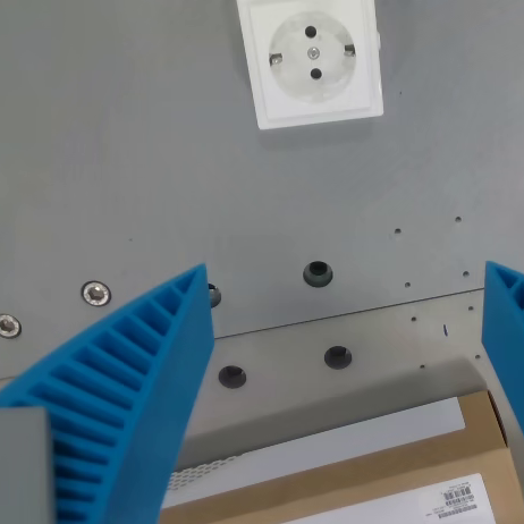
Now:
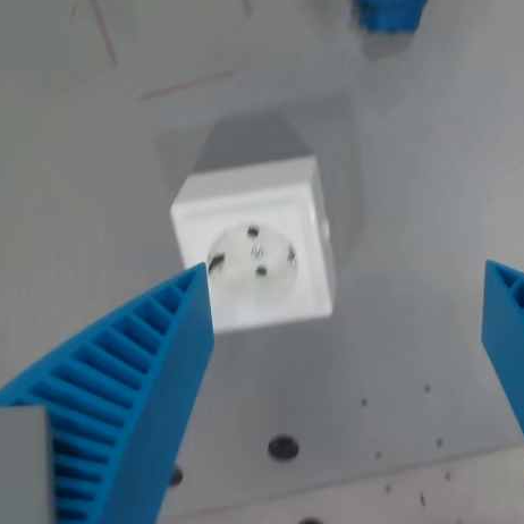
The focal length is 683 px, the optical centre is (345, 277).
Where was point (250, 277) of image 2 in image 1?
[304, 78]
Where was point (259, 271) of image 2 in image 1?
[313, 74]
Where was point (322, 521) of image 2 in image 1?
[349, 349]
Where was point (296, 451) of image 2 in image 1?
[330, 278]
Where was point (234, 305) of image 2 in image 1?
[290, 101]
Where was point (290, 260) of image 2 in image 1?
[349, 53]
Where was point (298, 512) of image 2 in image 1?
[328, 339]
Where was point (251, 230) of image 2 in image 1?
[308, 31]
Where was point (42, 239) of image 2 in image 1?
[101, 45]
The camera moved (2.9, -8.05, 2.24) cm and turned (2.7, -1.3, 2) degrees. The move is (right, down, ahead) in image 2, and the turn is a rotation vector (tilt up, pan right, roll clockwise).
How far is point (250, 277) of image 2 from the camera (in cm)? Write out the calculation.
Match in image 1: (304, 78)
Lens distortion: small
Corrected for the turn = (304, 78) rotated by (-2.7, 1.3, -2) degrees = (314, 114)
Disparity in y = 114 − 277 = -163 px
Pixels from centre = 114 − 277 = -163 px
Depth = (focal length × move down − pixels from centre × move ahead) / disparity = (683 × (-8.05) − (-163) × 2.24) / (-163) = (-5498.15 − (-365.12)) / (-163) = -5133.03 / (-163) = 31.5 cm
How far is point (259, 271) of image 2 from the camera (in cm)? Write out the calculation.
Match in image 1: (313, 74)
Lens distortion: small
Corrected for the turn = (313, 74) rotated by (-2.7, 1.3, -2) degrees = (322, 110)
Disparity in y = 110 − 271 = -161 px
Pixels from centre = 110 − 277 = -167 px
Depth = (focal length × move down − pixels from centre × move ahead) / disparity = (683 × (-8.05) − (-167) × 2.24) / (-161) = (-5498.15 − (-374.08)) / (-161) = -5124.07 / (-161) = 31.8 cm
